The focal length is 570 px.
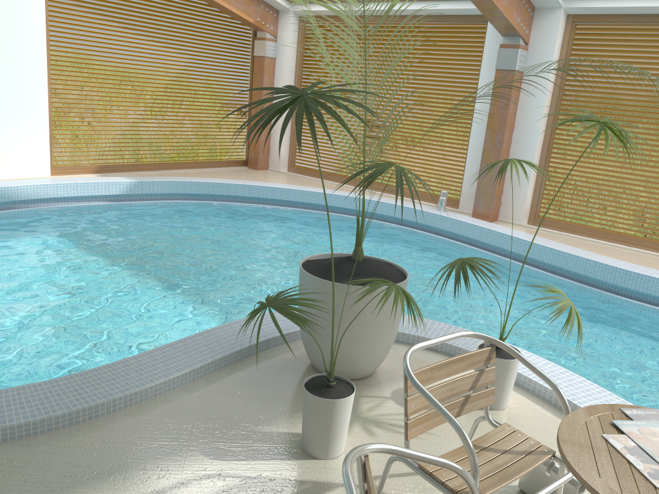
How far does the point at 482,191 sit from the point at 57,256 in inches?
229

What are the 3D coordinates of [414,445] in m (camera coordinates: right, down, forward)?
(0.42, 0.99, 2.84)

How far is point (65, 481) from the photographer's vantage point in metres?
2.36

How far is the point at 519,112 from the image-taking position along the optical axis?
832cm

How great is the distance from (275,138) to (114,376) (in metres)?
8.90

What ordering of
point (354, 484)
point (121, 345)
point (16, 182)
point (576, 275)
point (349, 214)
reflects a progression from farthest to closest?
point (349, 214), point (16, 182), point (576, 275), point (121, 345), point (354, 484)

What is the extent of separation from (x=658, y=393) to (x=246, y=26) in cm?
931

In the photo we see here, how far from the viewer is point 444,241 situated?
324 inches

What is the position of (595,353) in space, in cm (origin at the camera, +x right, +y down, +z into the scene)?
(225, 90, 483)

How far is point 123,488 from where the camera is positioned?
2.35 meters

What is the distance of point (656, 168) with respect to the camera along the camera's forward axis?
7.76m

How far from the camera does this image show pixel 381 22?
248cm

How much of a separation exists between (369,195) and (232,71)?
4.21 m

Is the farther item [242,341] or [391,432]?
[242,341]

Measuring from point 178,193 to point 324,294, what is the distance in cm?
657

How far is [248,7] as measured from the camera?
10.3 m

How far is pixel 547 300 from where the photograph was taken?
239 inches

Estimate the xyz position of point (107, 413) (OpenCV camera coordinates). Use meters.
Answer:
(-1.11, 0.83, 2.85)

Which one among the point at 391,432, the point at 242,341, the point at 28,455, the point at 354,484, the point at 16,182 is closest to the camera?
the point at 354,484

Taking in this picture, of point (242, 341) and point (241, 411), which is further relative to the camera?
point (242, 341)

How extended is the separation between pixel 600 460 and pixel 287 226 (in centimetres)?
676

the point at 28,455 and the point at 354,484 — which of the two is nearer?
the point at 354,484

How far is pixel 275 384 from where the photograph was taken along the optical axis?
10.8 feet
